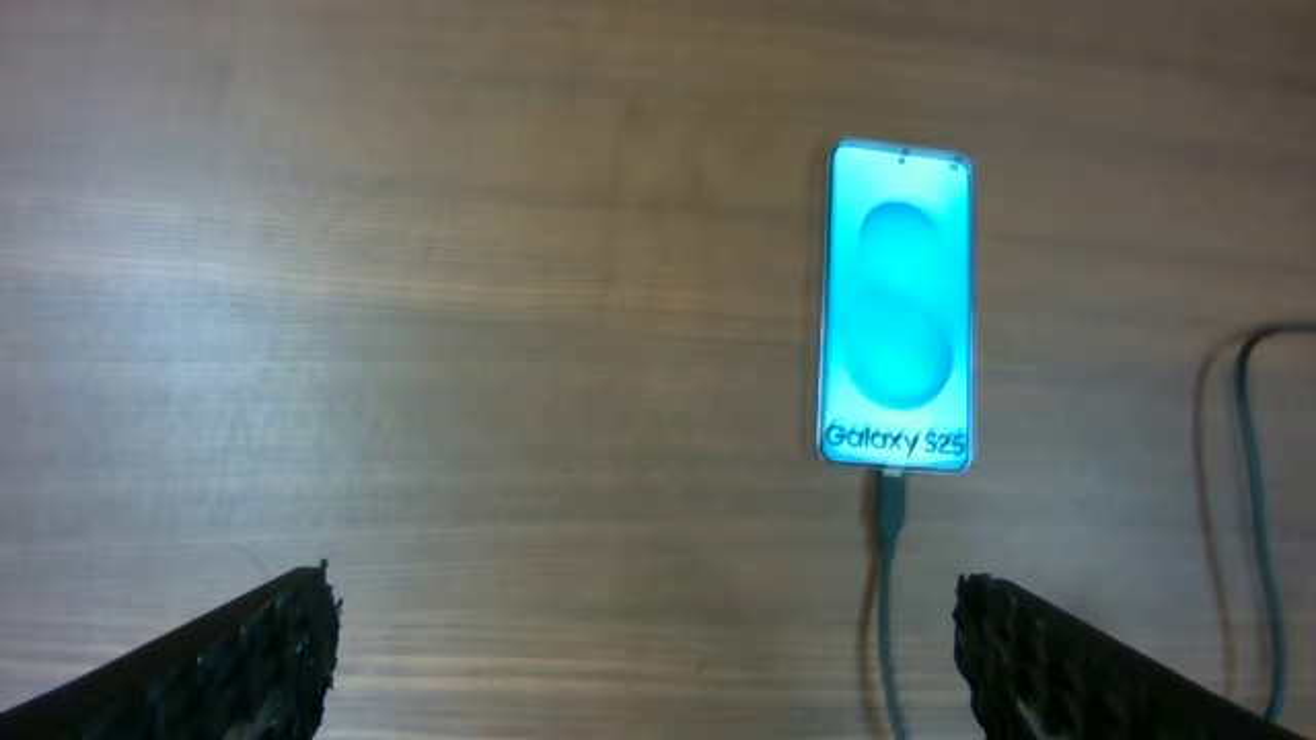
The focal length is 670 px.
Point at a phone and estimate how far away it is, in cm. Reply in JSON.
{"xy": [897, 276], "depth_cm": 30.0}
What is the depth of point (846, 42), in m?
0.323
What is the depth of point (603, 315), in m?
0.286
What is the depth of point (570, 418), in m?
0.278
